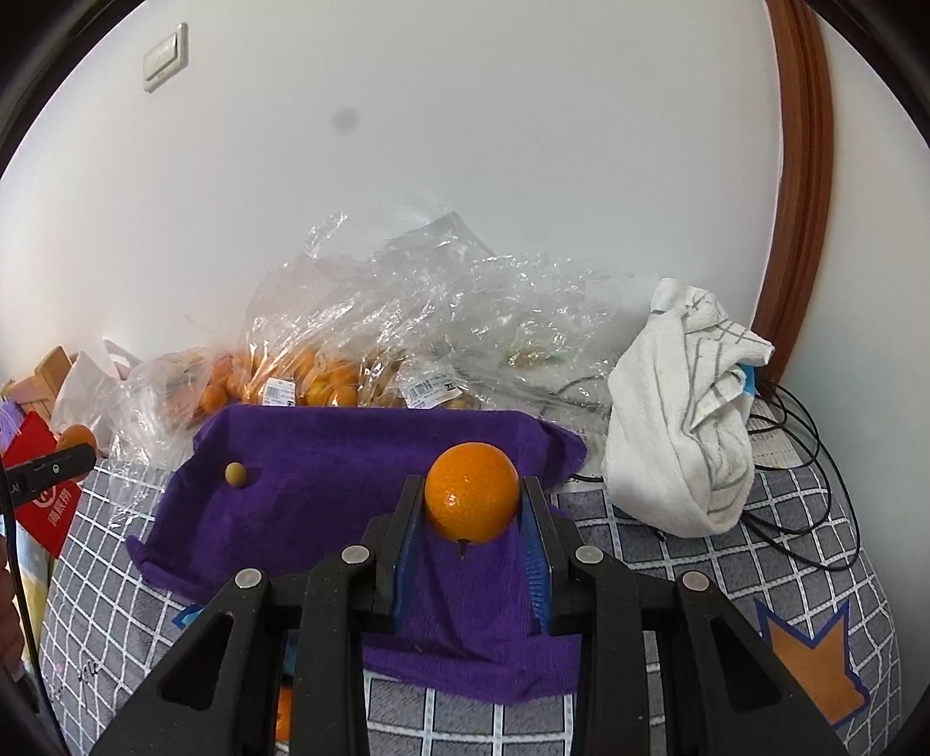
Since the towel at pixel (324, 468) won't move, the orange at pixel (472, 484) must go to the left in the image to meet it.
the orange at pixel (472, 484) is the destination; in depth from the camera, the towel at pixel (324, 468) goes closer
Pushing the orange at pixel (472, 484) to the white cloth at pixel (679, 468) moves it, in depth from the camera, farther
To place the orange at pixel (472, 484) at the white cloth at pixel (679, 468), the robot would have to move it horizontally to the right in the image.
